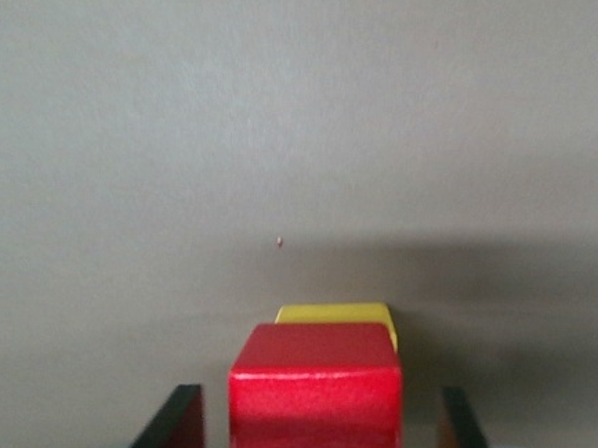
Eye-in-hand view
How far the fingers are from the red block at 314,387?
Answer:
Measured at the fingertips, my distance to the red block at 314,387 is 0.021 m.
